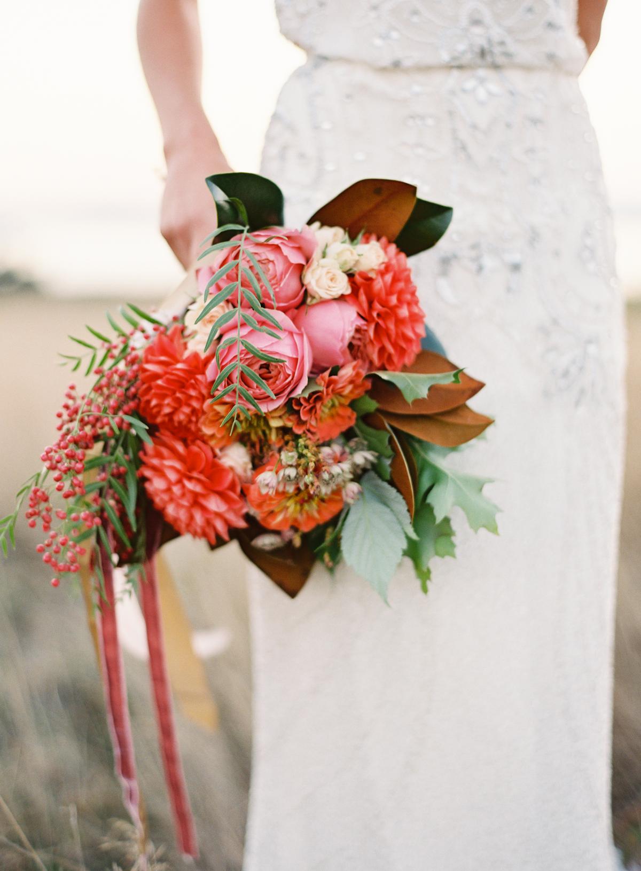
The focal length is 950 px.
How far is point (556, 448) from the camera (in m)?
0.97
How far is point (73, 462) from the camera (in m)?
0.75
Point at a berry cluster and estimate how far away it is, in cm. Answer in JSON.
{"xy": [76, 452], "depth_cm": 75.2}
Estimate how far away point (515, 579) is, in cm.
96.8
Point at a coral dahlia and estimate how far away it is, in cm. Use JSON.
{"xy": [388, 310], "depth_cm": 78.5}
